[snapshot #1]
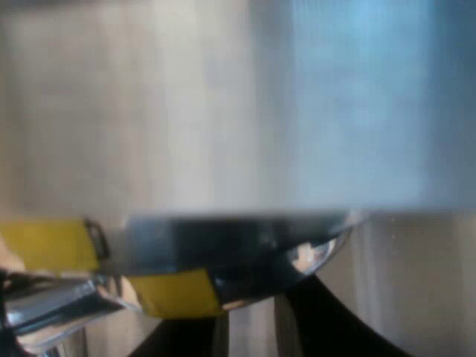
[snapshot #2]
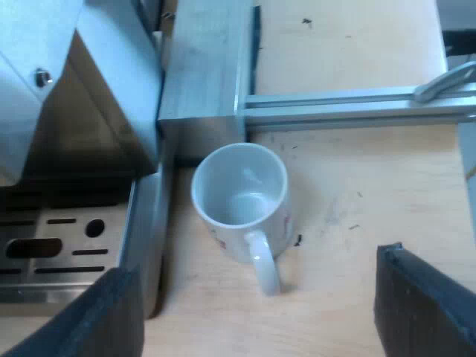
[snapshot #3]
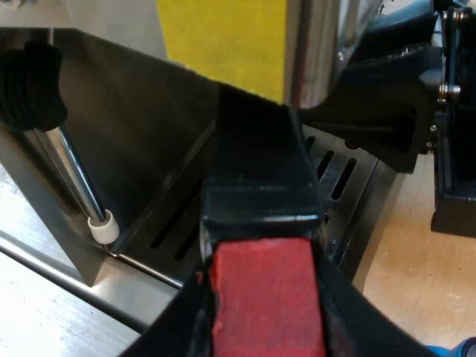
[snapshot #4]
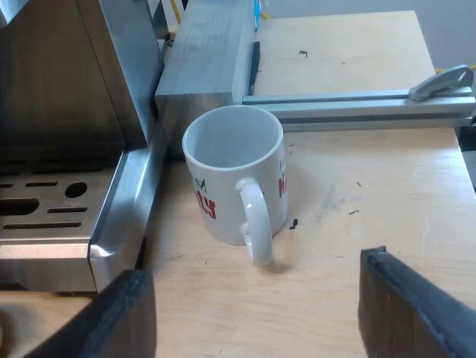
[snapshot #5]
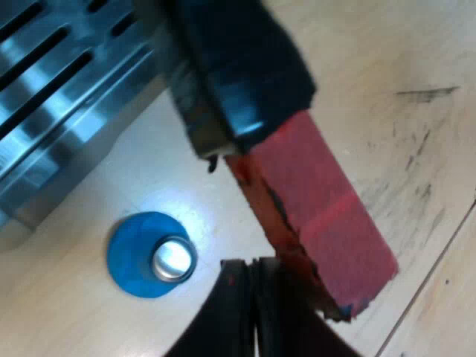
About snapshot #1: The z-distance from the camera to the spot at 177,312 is 8.8 cm.
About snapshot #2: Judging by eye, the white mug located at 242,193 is 45.5 cm from the camera.
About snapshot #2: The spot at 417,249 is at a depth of 42.7 cm.
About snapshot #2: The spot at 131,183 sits 43.7 cm from the camera.
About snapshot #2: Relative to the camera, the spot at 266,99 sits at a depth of 49.5 cm.
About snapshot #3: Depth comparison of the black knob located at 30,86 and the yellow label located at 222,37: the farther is the black knob.
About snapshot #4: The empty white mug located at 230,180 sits 34.8 cm from the camera.
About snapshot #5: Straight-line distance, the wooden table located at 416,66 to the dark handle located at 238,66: 33.4 cm.
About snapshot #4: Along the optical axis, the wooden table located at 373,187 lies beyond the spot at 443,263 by 6.9 cm.
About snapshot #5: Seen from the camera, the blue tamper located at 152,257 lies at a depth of 20.6 cm.
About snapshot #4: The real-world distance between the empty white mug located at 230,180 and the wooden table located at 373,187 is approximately 16.4 cm.
